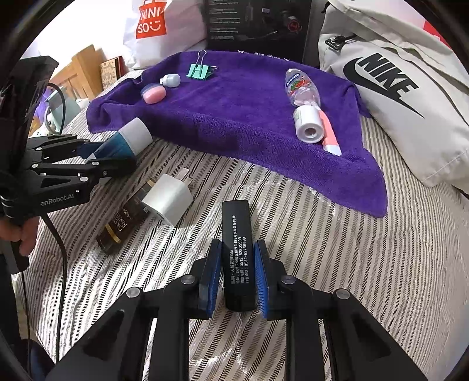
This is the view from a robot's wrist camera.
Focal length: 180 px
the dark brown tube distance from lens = 12 centimetres.
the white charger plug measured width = 3 centimetres.
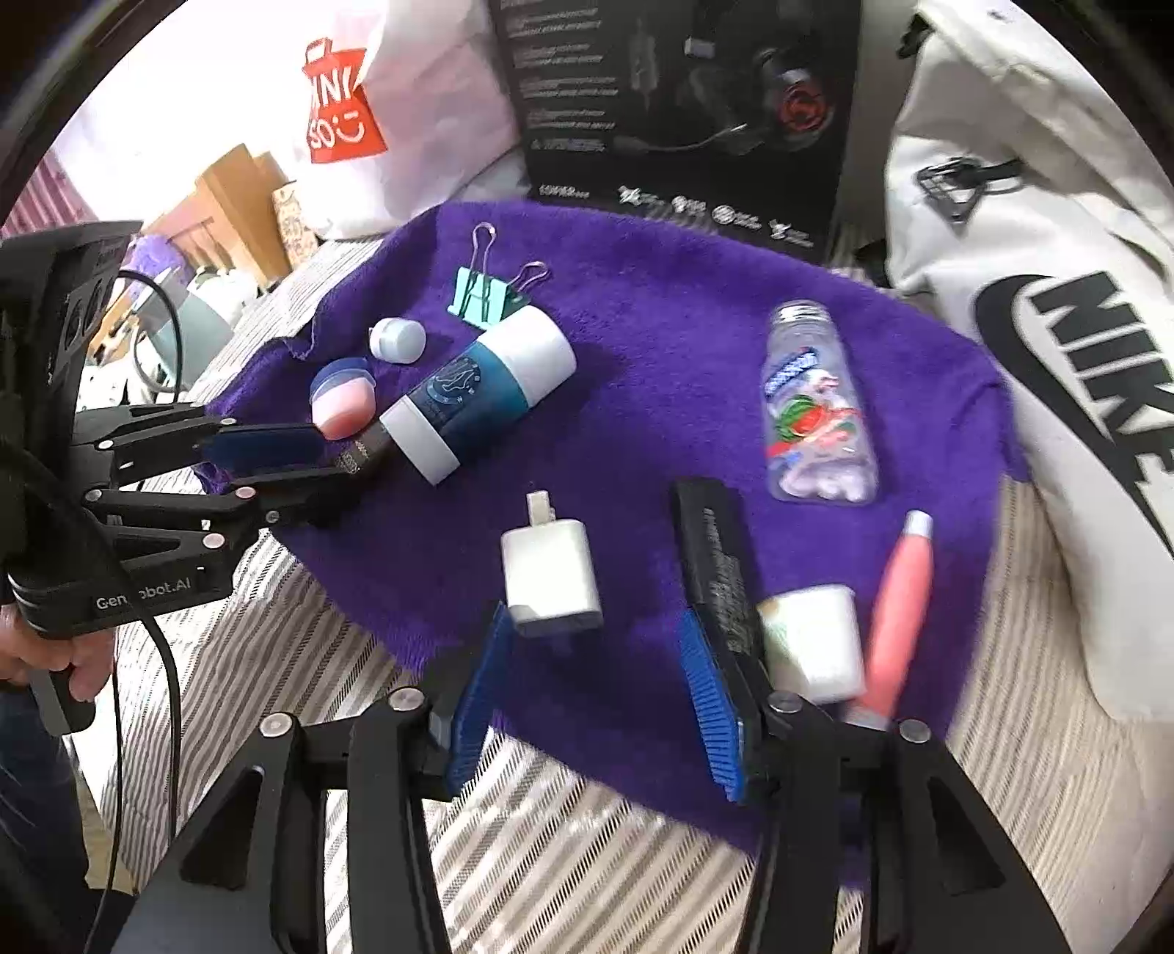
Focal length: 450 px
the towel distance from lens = 20 centimetres.
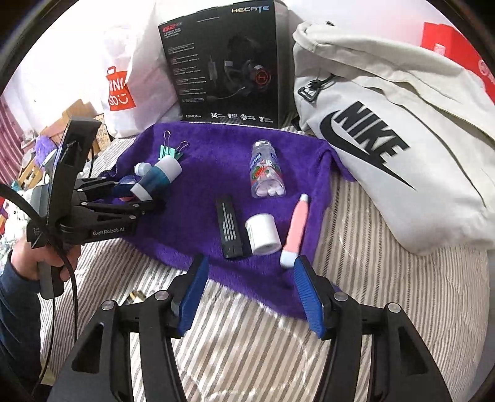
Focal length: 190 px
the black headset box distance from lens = 23 centimetres.
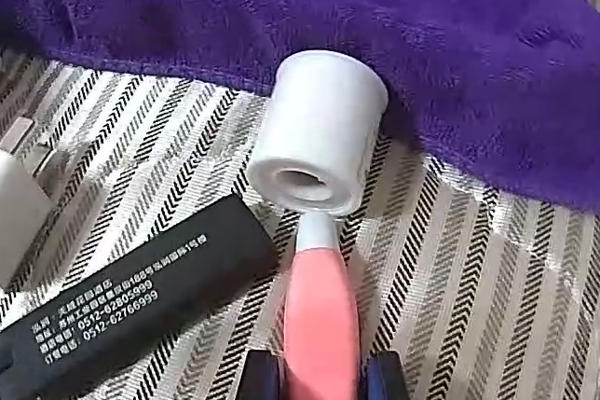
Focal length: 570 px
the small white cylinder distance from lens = 12 centimetres.
